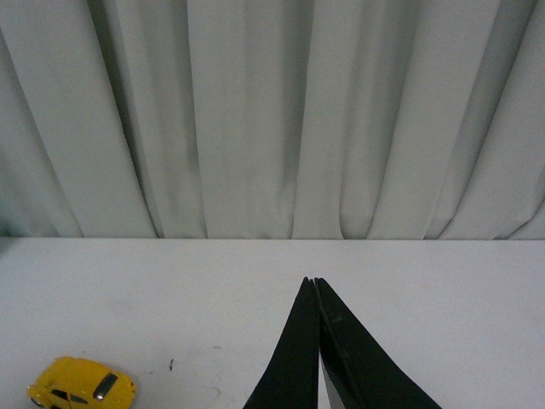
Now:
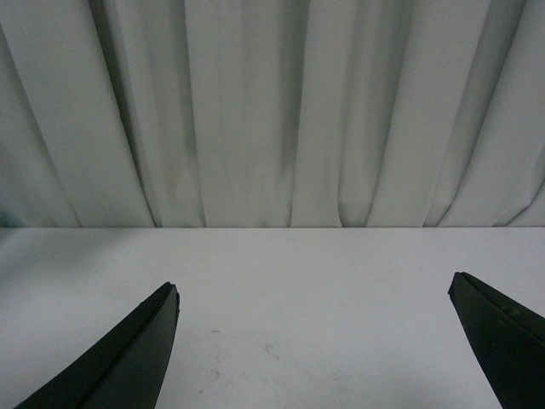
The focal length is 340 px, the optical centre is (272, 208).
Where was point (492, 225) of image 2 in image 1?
[493, 238]
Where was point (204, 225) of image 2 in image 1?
[206, 236]
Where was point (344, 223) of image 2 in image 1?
[345, 235]
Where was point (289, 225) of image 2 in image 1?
[290, 237]
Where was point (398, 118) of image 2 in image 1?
[400, 135]
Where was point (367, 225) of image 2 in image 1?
[368, 237]
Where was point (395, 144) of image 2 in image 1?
[397, 159]
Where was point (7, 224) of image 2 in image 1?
[9, 233]
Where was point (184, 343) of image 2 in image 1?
[186, 360]
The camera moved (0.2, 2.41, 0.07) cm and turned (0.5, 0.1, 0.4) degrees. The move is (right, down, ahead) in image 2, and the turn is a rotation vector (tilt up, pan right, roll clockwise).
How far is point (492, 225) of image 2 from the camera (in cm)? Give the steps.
In image 1: (493, 238)
Lens distortion: small
With the camera's turn undone = (493, 238) rotated by (-0.5, -0.1, -0.4) degrees = (493, 239)
Parallax in y = 239 − 225 = 14 px
Pixels from centre = 239 − 208 = 31 px
Depth = (focal length × move down − pixels from centre × move ahead) / parallax = (340 × 2.41 − 31 × 0.07) / 14 = (819.4 − 2.17) / 14 = 817.23 / 14 = 58.4 cm
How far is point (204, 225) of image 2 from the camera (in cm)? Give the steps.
In image 1: (206, 236)
Lens distortion: small
With the camera's turn undone = (206, 236) rotated by (-0.5, -0.1, -0.4) degrees = (206, 239)
Parallax in y = 239 − 225 = 14 px
Pixels from centre = 239 − 208 = 31 px
Depth = (focal length × move down − pixels from centre × move ahead) / parallax = (340 × 2.41 − 31 × 0.07) / 14 = (819.4 − 2.17) / 14 = 817.23 / 14 = 58.4 cm
